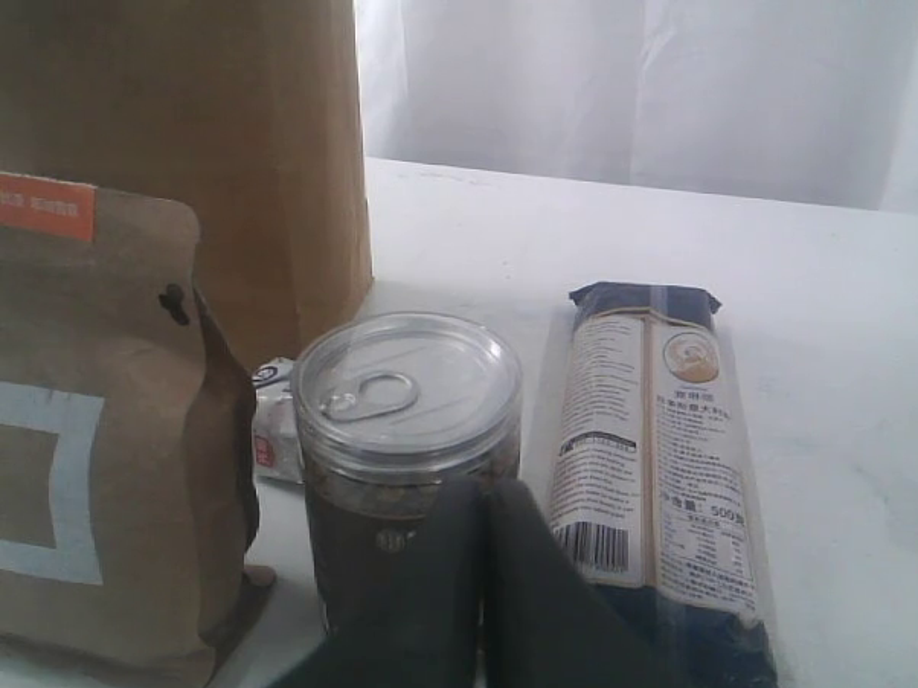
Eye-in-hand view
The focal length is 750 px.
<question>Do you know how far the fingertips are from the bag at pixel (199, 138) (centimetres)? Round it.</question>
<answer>27 centimetres</answer>
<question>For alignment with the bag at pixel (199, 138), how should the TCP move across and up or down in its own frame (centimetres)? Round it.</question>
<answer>left 12 centimetres and up 4 centimetres</answer>
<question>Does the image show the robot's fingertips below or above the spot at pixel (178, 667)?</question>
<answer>above</answer>
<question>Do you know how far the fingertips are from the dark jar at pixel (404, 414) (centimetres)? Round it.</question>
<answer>13 centimetres</answer>
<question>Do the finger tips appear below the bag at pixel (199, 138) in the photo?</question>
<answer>yes</answer>
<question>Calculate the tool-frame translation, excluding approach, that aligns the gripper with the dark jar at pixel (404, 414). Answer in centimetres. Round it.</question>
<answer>left 3 centimetres and down 4 centimetres</answer>
